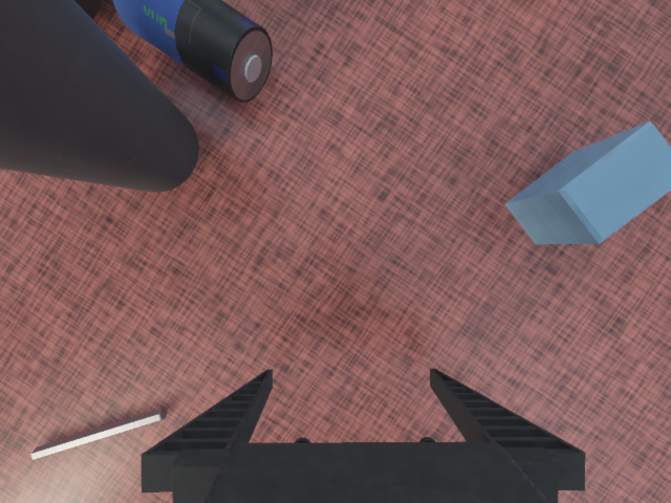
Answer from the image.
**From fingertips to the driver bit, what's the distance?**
14.1 centimeters

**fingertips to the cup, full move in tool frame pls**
left 8.1 centimeters; up 10.7 centimeters; back 5.4 centimeters

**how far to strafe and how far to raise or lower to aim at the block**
right 9.5 centimeters; up 8.9 centimeters

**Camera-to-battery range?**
10.8 centimeters

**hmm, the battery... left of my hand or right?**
left

